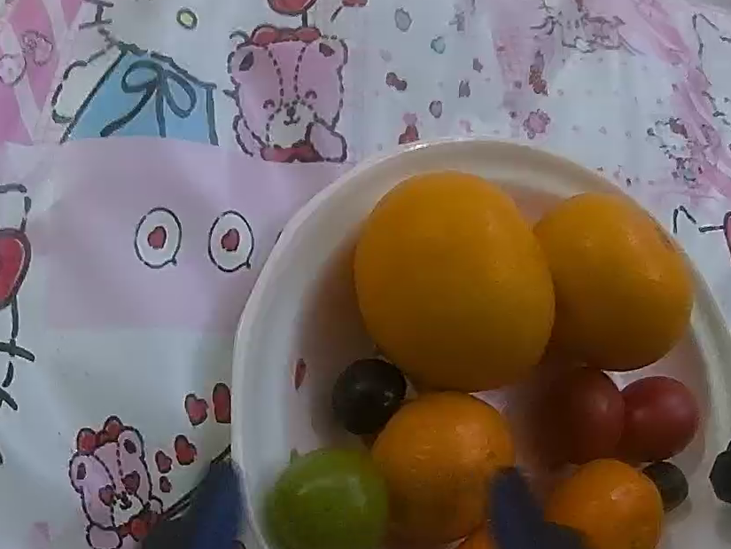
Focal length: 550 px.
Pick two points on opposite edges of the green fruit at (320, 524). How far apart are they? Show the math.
True size ~ 3.1 cm
Edges: (261, 519), (386, 531)
Size in the image = sqrt((386 - 261)**2 + (531 - 519)**2) = 126 px
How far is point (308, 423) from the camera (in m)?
0.153
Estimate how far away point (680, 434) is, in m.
0.176
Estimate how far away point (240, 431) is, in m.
0.133
